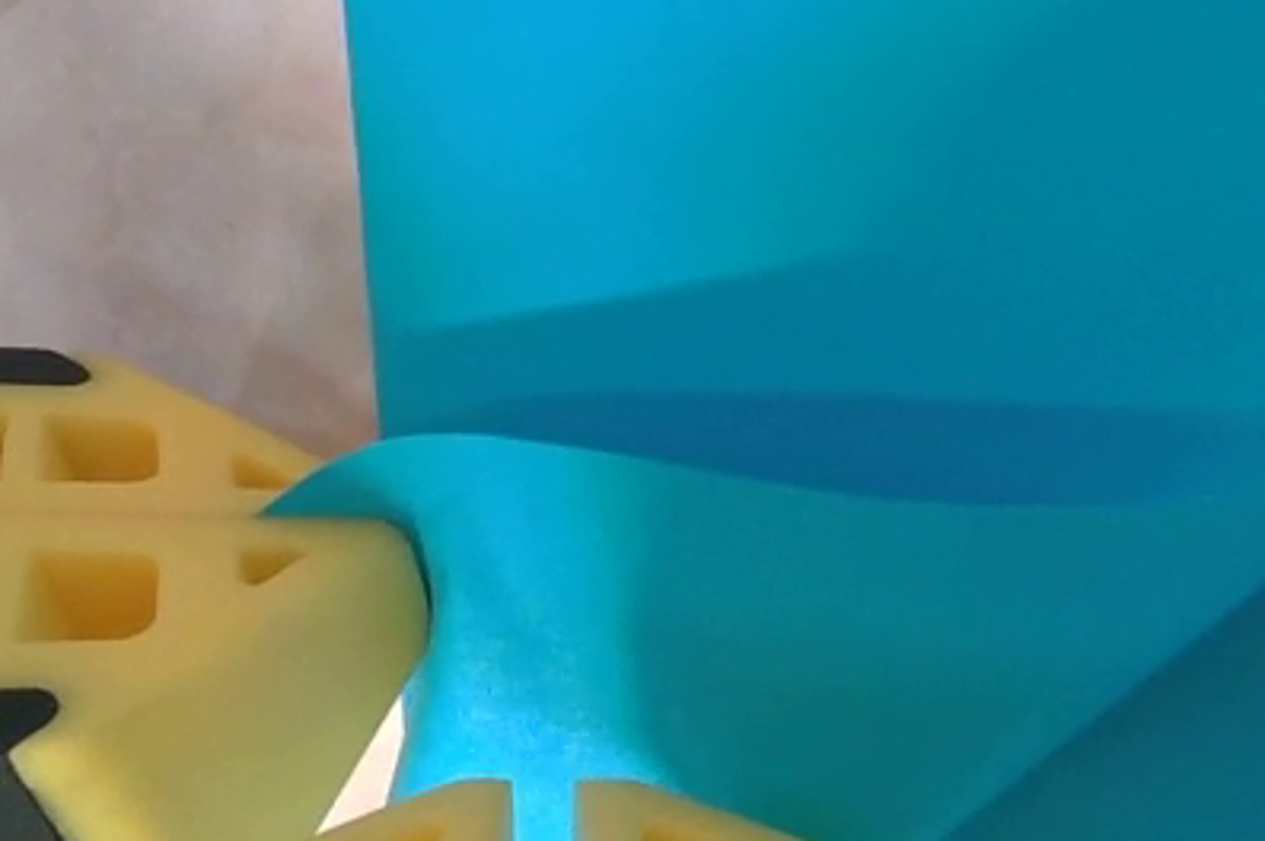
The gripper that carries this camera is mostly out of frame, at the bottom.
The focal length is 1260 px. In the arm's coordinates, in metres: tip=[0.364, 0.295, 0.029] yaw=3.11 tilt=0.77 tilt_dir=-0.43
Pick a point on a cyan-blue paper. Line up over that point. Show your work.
Cyan-blue paper: pixel (954, 46)
Spot straight below the gripper: (632, 785)
Gap right in the image ≈ 0.020 m
Gap up in the image ≈ 0.058 m
Image right, in the arm's axes = (cos(yaw), sin(yaw)) = (cos(3.11), sin(3.11)) = (-1.000, 0.032)
Image up, in the arm's axes = (-sin(yaw), cos(yaw)) = (-0.032, -1.000)
Move = gap right × image right + gap up × image up = 0.020 × (-1.000, 0.032) + 0.058 × (-0.032, -1.000) = (-0.022, -0.057) m
Goal = tip + move = (0.364, 0.295) + (-0.022, -0.057) = (0.342, 0.238) m
Length of the move = √((-0.022)² + (-0.057)²) = 0.061 m
Lined up already (within 0.02 m)? 0.061 ≥ 0.02, so no
